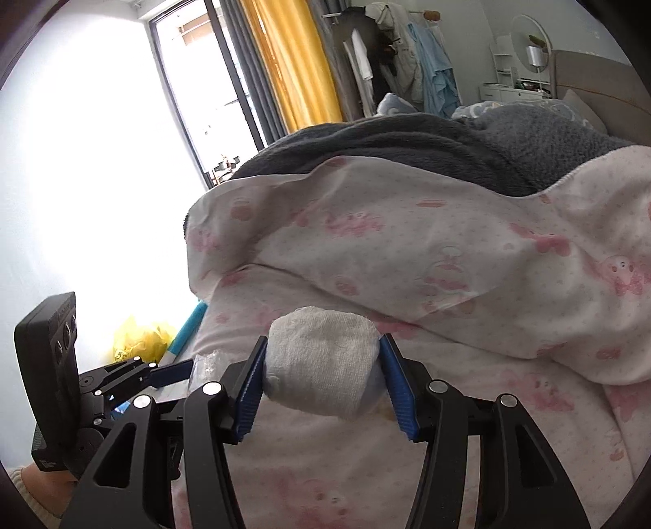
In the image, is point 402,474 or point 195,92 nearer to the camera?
point 402,474

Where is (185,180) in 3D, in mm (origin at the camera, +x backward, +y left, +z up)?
(-1757, 1162, 782)

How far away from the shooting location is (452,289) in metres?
0.18

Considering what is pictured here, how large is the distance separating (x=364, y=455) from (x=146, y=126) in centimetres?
211.4

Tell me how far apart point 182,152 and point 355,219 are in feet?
7.20

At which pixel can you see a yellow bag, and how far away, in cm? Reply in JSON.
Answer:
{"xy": [138, 338], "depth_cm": 81.5}

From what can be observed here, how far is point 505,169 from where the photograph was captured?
0.689ft

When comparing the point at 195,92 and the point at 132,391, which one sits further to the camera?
the point at 195,92

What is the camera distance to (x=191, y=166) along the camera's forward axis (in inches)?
73.57

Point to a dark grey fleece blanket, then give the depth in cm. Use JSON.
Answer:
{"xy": [407, 151], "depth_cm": 27.0}

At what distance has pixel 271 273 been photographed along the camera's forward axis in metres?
0.35

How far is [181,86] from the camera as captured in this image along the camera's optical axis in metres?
1.58

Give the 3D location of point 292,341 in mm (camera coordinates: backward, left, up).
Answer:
(-109, 14, -30)

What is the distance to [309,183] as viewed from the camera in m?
0.30

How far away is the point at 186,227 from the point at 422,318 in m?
0.37

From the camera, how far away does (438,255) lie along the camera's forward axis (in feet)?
0.62

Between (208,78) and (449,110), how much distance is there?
2.49 m

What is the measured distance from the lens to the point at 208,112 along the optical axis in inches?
83.07

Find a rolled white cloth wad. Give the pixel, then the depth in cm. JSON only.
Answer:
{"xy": [320, 366], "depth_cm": 9.8}

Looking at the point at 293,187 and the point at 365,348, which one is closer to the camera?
the point at 365,348

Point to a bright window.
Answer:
(202,75)
